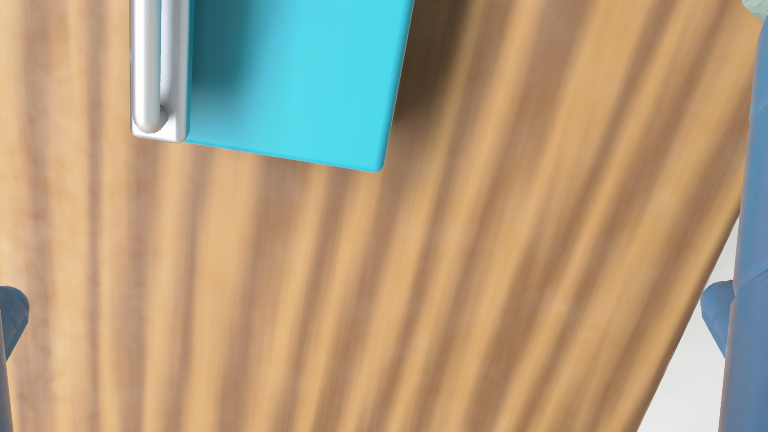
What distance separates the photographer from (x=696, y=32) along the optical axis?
0.532 meters

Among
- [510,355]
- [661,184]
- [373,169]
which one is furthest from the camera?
[510,355]

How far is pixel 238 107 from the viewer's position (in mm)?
489

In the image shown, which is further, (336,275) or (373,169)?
(336,275)

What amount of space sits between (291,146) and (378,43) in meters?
0.097

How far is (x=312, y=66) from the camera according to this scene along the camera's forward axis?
47.4 cm

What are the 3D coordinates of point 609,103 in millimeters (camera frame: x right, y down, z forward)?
(179, -89, 560)

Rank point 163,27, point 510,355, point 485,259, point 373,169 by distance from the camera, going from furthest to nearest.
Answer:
1. point 510,355
2. point 485,259
3. point 373,169
4. point 163,27

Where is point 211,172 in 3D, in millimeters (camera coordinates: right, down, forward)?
(-146, -37, 597)

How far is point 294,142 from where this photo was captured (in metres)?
0.500

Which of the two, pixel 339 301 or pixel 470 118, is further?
pixel 339 301

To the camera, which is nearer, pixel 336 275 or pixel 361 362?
pixel 336 275

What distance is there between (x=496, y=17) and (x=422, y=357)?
13.03 inches

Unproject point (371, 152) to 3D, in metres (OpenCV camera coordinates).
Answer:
(-0.009, -0.045, 0.503)

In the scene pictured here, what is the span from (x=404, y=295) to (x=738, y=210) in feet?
0.983

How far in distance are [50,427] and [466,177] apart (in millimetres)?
514

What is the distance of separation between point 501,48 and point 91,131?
338mm

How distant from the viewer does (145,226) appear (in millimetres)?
623

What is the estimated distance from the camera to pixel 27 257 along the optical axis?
0.642 m

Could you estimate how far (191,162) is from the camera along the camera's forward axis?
59.2 cm

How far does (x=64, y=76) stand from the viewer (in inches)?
21.99

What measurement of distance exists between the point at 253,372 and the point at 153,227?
0.593ft

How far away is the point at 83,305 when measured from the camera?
2.187 feet
